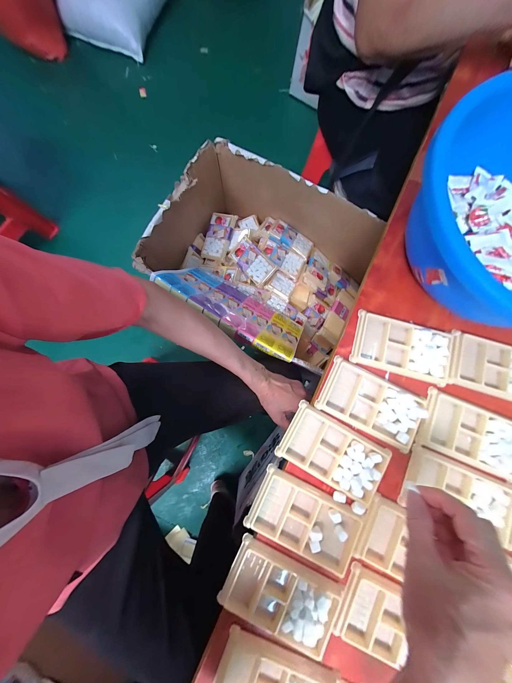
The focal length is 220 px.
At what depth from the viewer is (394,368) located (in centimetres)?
31.3

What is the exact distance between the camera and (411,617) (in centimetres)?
16.4

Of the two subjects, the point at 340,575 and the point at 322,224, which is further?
the point at 322,224

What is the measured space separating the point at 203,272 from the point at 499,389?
0.615 m

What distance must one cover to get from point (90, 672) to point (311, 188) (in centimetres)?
130.2

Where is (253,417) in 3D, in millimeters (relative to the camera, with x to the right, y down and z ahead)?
(-11, 315, 920)

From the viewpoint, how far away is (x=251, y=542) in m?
0.279

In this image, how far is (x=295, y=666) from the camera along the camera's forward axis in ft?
0.844

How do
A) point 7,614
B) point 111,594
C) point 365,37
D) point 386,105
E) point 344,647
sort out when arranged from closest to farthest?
point 7,614 → point 344,647 → point 365,37 → point 111,594 → point 386,105

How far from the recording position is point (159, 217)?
48.4cm

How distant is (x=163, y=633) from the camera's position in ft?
1.244

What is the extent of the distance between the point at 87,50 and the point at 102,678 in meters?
2.717

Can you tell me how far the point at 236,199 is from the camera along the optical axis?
636mm

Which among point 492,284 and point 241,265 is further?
point 241,265

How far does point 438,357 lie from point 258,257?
18.07 inches

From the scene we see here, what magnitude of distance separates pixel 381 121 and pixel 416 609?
0.769 metres

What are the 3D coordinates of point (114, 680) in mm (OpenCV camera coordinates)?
(-361, 862, 563)

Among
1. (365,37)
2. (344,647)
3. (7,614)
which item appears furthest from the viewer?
(365,37)

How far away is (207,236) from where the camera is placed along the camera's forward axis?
66.3 cm

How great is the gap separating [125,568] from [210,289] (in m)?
0.581

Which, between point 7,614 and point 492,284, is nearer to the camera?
point 7,614

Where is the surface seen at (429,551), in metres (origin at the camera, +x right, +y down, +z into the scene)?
(0.145, 0.176, 0.186)

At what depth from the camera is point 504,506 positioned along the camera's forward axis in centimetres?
28.4
